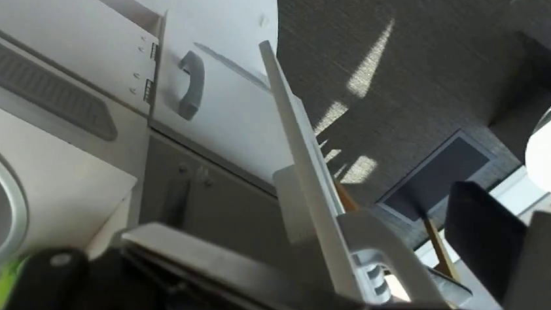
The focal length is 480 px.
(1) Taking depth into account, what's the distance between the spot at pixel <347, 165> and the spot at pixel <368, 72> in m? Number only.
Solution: 0.39
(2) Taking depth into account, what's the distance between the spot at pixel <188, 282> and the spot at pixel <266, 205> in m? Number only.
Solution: 0.39
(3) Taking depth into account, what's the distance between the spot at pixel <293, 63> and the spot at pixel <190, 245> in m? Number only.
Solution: 1.51
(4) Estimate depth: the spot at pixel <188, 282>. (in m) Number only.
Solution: 0.10
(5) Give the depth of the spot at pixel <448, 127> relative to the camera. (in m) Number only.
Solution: 1.83
